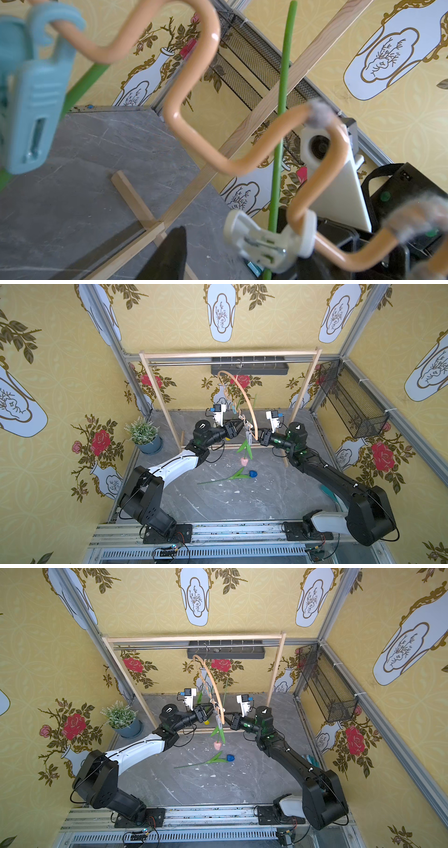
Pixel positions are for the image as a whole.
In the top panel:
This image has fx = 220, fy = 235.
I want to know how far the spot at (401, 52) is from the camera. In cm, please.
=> 53.0
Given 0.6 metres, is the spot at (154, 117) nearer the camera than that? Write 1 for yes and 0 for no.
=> 0
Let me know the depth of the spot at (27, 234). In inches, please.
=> 13.2
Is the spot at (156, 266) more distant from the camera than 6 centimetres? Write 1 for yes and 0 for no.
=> 1
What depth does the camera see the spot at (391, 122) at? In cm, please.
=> 56.2
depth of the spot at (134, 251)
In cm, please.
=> 37.6
